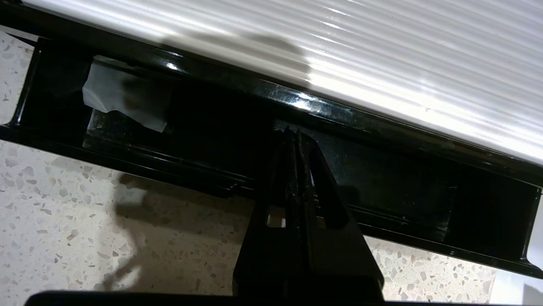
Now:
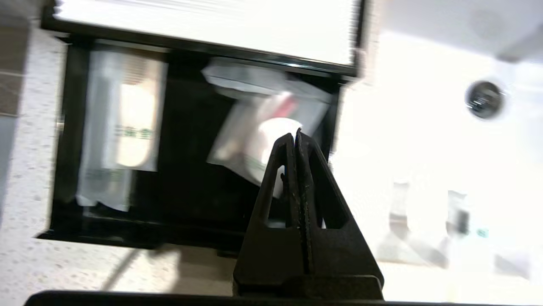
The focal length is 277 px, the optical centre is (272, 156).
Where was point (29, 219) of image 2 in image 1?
out of view
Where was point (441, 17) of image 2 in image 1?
out of view
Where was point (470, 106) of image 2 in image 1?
out of view
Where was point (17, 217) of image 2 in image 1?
out of view
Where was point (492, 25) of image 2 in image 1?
out of view
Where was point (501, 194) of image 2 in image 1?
out of view
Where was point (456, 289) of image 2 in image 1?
out of view
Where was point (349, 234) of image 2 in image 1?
on the gripper
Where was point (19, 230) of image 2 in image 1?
out of view
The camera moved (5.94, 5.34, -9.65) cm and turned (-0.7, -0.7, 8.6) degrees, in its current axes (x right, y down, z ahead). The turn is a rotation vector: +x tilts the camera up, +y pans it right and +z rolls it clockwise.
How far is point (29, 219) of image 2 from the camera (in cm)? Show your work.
Match in image 1: out of view, so can't triangulate
Estimated depth ≈ 23.8 cm
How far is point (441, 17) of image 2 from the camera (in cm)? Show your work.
Match in image 1: out of view, so can't triangulate
Estimated depth ≈ 40.0 cm
